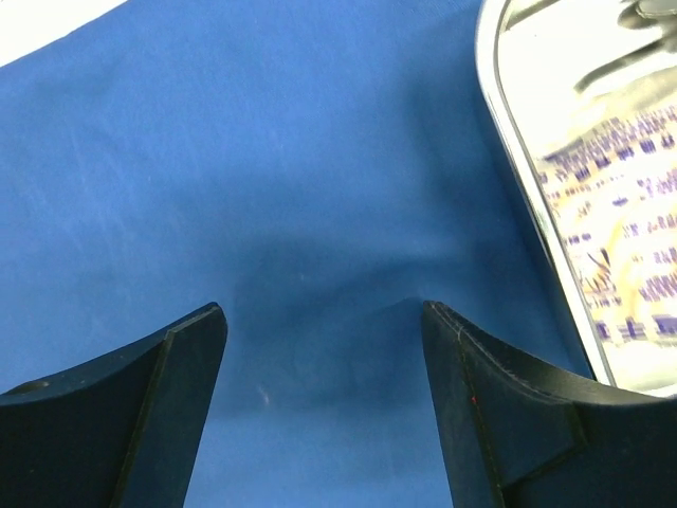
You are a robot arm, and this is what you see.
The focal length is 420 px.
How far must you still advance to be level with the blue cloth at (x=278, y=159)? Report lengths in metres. 0.047 m from the fingertips.
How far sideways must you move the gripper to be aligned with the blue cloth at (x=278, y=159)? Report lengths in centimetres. Probably 1.6 cm to the left.
